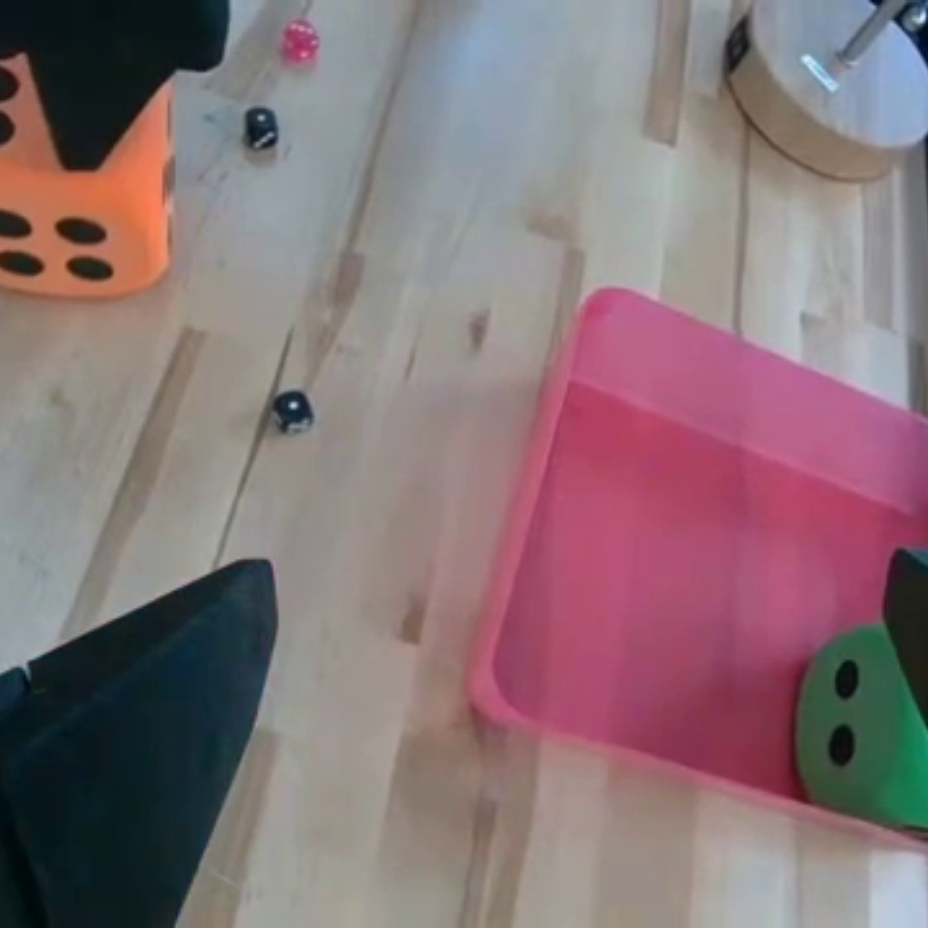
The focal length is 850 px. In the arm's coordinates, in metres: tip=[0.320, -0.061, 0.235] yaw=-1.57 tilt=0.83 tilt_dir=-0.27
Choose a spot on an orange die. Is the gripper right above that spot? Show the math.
Orange die: pixel (52, 230)
Where the gripper would land: (372, 767)
Gap right in the picture ≈ -0.139 m
Gap up in the picture ≈ 0.178 m
Picture right, in the arm's axes = (cos(yaw), sin(yaw)) = (cos(-1.57), sin(-1.57)) = (0.001, -1.000)
Picture up, in the arm's axes = (-sin(yaw), cos(yaw)) = (1.000, 0.001)
Move = gap right × picture right + gap up × picture up = -0.139 × (0.001, -1.000) + 0.178 × (1.000, 0.001) = (0.178, 0.139) m
New position = tip + move = (0.320, -0.061) + (0.178, 0.139) = (0.498, 0.078) m
Length of the move = √(0.178² + 0.139²) = 0.226 m
Lined up (within 0.02 m)? 0.226 ≥ 0.02, so no
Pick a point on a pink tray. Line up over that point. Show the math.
Pink tray: pixel (728, 488)
Where the gripper would land: (372, 767)
Gap right in the picture ≈ 0.167 m
Gap up in the picture ≈ 0.137 m
Picture right, in the arm's axes = (cos(yaw), sin(yaw)) = (cos(-1.57), sin(-1.57)) = (0.001, -1.000)
Picture up, in the arm's axes = (-sin(yaw), cos(yaw)) = (1.000, 0.001)
Move = gap right × picture right + gap up × picture up = 0.167 × (0.001, -1.000) + 0.137 × (1.000, 0.001) = (0.137, -0.167) m
New position = tip + move = (0.320, -0.061) + (0.137, -0.167) = (0.457, -0.228) m
Length of the move = √(0.137² + (-0.167)²) = 0.216 m
Lined up to begin with (within 0.02 m)? 0.216 ≥ 0.02, so no
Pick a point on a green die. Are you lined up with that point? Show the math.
Green die: pixel (877, 777)
Where the gripper would land: (372, 767)
Gap right in the picture ≈ 0.188 m
Gap up in the picture ≈ -0.003 m
Picture right, in the arm's axes = (cos(yaw), sin(yaw)) = (cos(-1.57), sin(-1.57)) = (0.001, -1.000)
Picture up, in the arm's axes = (-sin(yaw), cos(yaw)) = (1.000, 0.001)
Move = gap right × picture right + gap up × picture up = 0.188 × (0.001, -1.000) + (-0.003) × (1.000, 0.001) = (-0.003, -0.188) m
New position = tip + move = (0.320, -0.061) + (-0.003, -0.188) = (0.317, -0.249) m
Length of the move = √((-0.003)² + (-0.188)²) = 0.188 m
Lined up (within 0.02 m)? 0.188 ≥ 0.02, so no
